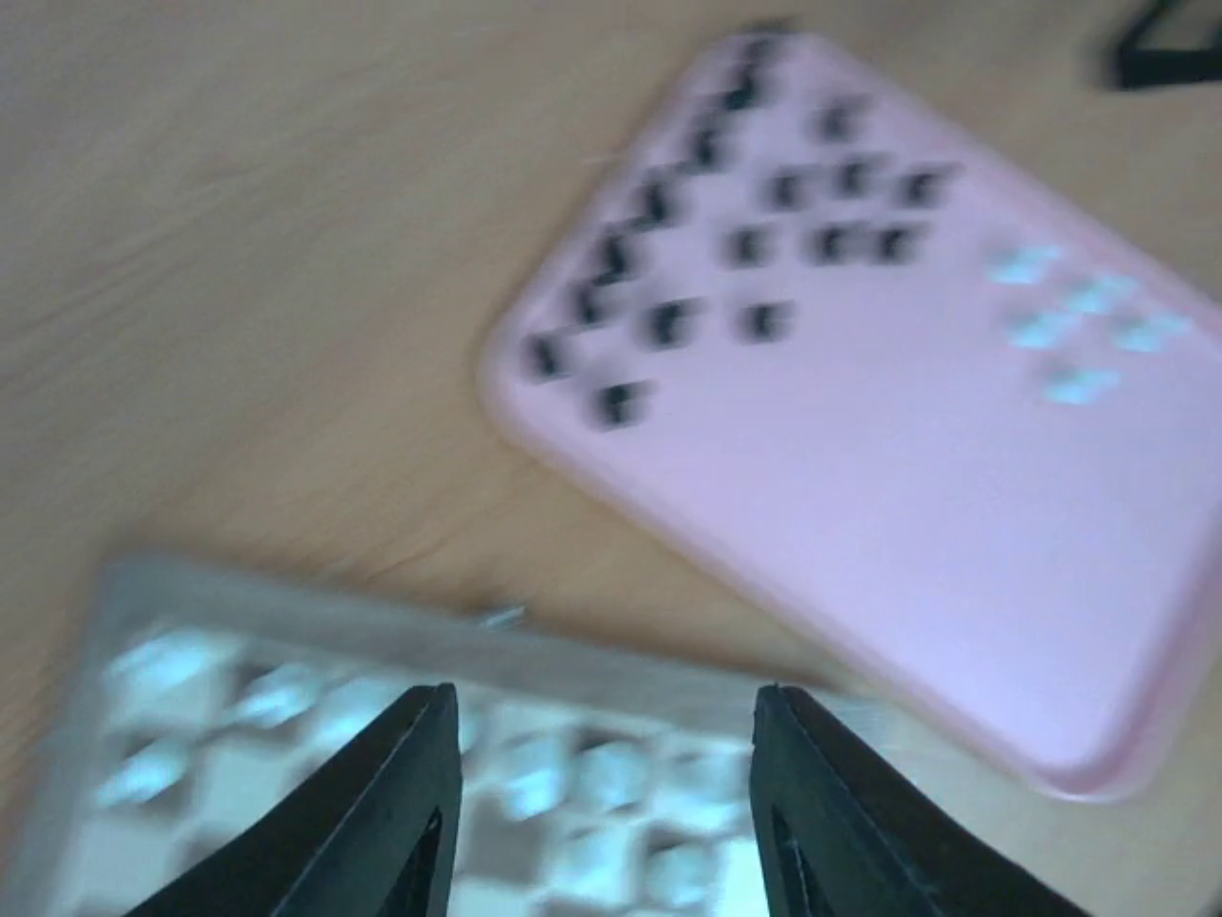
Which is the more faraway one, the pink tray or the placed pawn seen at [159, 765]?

It would be the pink tray.

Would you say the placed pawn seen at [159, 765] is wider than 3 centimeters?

no

